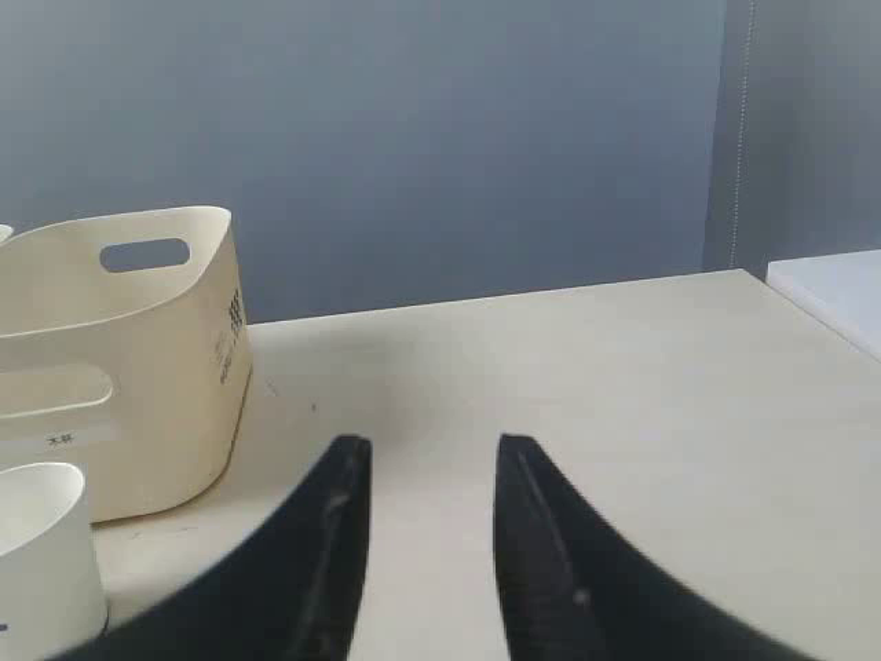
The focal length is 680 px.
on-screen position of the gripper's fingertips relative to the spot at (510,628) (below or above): above
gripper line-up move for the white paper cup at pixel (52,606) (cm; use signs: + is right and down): [-17, +17]
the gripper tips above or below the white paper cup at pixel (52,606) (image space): above
